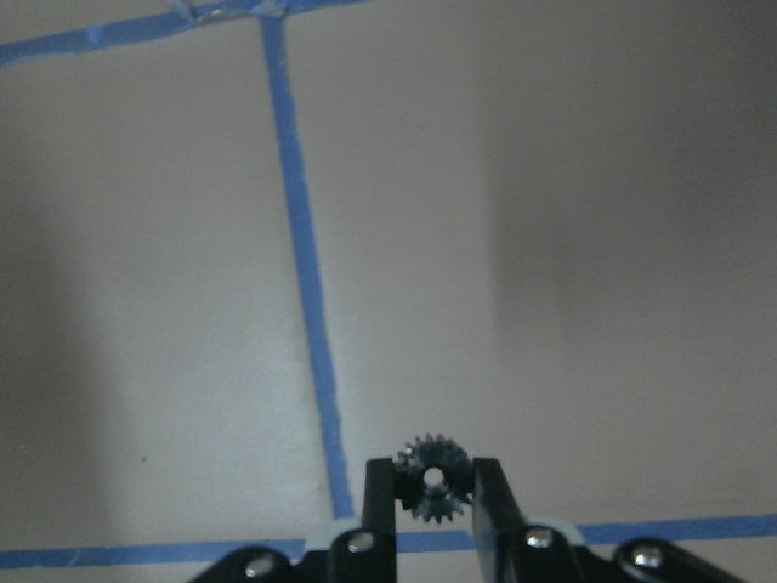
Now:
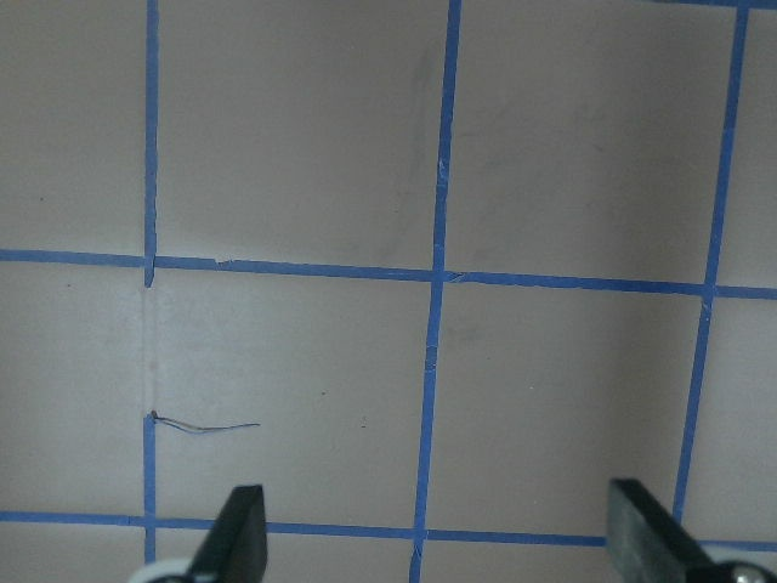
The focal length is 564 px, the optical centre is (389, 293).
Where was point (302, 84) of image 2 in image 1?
[596, 178]
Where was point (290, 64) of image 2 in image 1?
[566, 143]
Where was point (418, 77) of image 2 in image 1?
out of view
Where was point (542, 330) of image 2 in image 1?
out of view
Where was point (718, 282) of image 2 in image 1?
out of view
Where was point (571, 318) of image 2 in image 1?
out of view
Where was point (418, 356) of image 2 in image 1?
out of view
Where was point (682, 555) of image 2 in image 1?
on the gripper
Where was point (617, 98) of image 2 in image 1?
out of view
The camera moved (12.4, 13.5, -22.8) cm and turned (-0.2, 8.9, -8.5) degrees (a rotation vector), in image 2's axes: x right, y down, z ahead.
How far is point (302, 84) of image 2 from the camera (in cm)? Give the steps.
Same point in image 1: (596, 178)
Lens distortion: small
Without the rotation = (596, 178) rotated by (0.2, -8.9, 8.5) degrees = (516, 205)
Shift in x = 516 − 302 = 214 px
Pixels from centre = 516 − 389 = 127 px
Depth = (focal length × move right − pixels from centre × move ahead) / shift = (564 × 12.4 − 127 × (-22.8)) / 214 = (6993.6 − (-2895.6)) / 214 = 9889.2 / 214 = 46.2 cm
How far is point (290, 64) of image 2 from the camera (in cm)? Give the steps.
Same point in image 1: (566, 143)
Lens distortion: small
Without the rotation = (566, 143) rotated by (0.2, -8.9, 8.5) degrees = (493, 167)
Shift in x = 493 − 290 = 203 px
Pixels from centre = 493 − 389 = 104 px
Depth = (focal length × move right − pixels from centre × move ahead) / shift = (564 × 12.4 − 104 × (-22.8)) / 203 = (6993.6 − (-2371.2)) / 203 = 9364.8 / 203 = 46.1 cm
